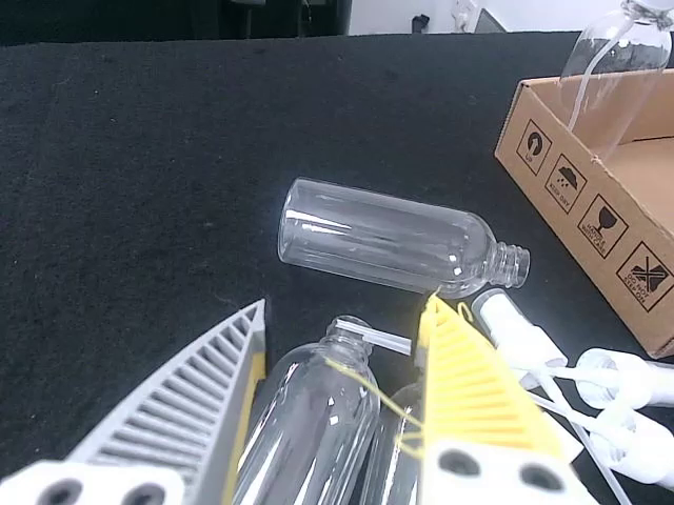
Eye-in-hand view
closest to lens, the point at column 655, row 194 or the cardboard box at column 590, row 210 = The cardboard box at column 590, row 210.
the point at column 442, row 49 depth estimate = 429 millimetres.
direct distance the point at column 252, row 85–the cardboard box at column 590, row 210 = 253 millimetres.
